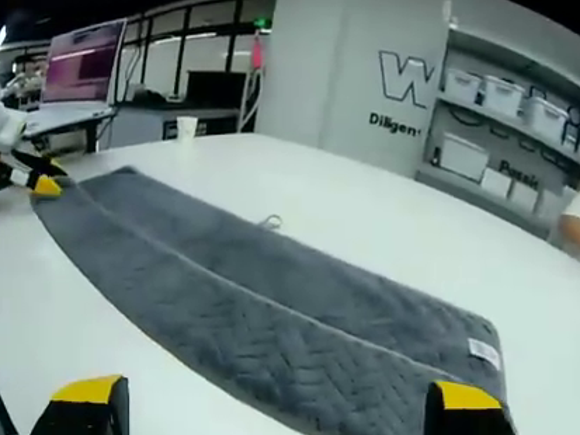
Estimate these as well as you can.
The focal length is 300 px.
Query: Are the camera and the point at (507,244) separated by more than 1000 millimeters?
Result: No
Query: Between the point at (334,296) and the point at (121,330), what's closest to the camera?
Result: the point at (121,330)
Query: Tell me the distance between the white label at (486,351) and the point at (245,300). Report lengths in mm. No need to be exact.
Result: Close to 272 millimeters.
